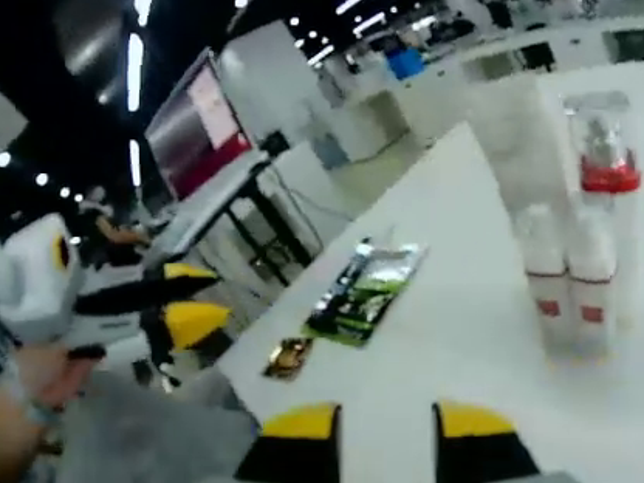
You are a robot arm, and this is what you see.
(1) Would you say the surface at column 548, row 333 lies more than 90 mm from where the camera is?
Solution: Yes
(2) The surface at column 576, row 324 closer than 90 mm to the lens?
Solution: No
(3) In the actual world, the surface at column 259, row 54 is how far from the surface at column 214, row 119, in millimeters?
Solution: 4151 mm
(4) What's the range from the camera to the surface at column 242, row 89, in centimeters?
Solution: 404.4 cm
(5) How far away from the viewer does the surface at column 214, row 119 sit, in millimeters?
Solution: 579 mm
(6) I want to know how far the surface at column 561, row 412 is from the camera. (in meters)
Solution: 0.145 m
